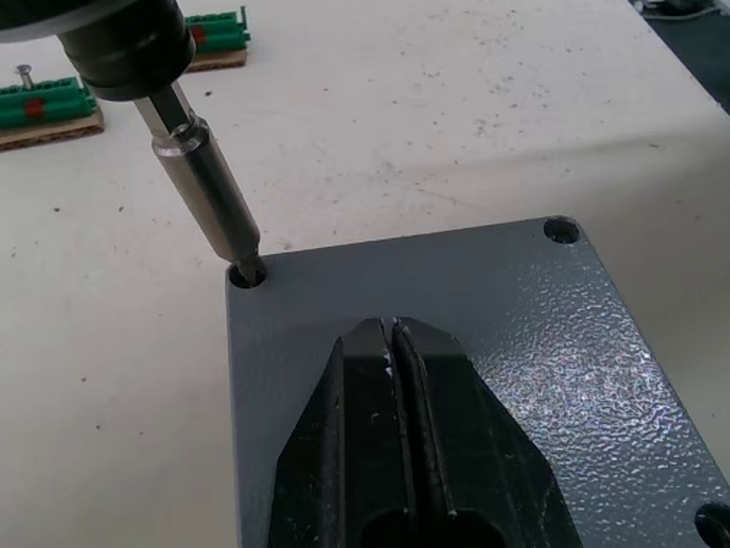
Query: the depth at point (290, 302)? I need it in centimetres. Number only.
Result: 11.0
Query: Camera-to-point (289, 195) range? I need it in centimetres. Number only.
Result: 21.8
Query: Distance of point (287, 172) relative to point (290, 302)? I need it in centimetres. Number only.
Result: 12.6
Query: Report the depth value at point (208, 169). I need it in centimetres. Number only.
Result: 10.4
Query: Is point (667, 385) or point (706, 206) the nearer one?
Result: point (667, 385)
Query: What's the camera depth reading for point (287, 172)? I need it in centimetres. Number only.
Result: 22.7
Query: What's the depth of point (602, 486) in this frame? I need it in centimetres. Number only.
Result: 8.9
